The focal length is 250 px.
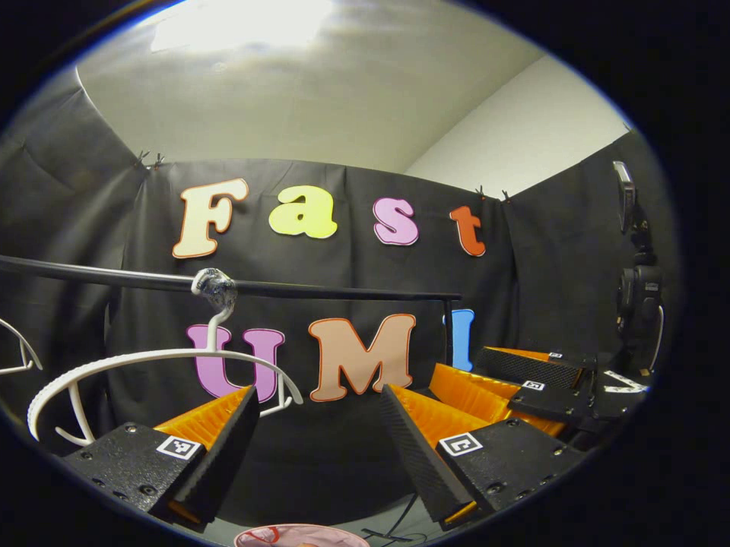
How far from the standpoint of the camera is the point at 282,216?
2.260 feet

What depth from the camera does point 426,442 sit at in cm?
7.7

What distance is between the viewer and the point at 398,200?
35.29 inches

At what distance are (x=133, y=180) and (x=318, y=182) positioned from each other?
0.751 meters

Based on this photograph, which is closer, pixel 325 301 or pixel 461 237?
pixel 325 301

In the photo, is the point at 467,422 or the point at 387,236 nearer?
the point at 467,422

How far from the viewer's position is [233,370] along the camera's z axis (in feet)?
1.698

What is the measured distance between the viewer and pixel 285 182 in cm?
75.2

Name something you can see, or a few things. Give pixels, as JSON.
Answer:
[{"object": "black rail", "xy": [303, 289]}, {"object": "white plastic hanger", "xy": [159, 355]}]

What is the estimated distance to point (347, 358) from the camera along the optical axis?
59.0 cm

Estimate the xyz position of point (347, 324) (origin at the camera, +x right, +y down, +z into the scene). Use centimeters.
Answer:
(-4.2, 15.0, 62.0)

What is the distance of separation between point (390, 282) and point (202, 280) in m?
0.640

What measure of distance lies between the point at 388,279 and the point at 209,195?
656 millimetres

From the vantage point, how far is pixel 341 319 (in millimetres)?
622

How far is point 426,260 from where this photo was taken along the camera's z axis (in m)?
0.852

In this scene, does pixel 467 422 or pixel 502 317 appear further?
pixel 502 317

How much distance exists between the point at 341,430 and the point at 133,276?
2.203 ft

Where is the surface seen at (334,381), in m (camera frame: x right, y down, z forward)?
(-0.068, 0.312, 0.557)
